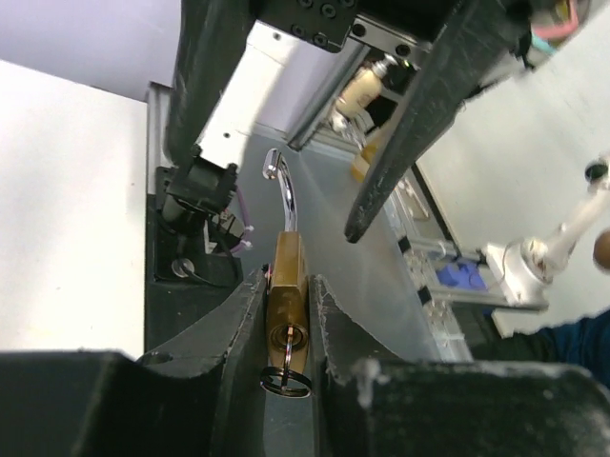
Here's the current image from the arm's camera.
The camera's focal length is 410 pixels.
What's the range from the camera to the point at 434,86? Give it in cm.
12.3 centimeters
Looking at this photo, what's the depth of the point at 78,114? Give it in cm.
62.3 centimeters
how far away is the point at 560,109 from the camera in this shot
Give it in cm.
215.2 centimeters
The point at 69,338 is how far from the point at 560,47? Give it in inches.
104.1 inches
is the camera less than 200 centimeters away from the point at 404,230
yep
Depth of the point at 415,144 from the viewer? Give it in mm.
128 millimeters
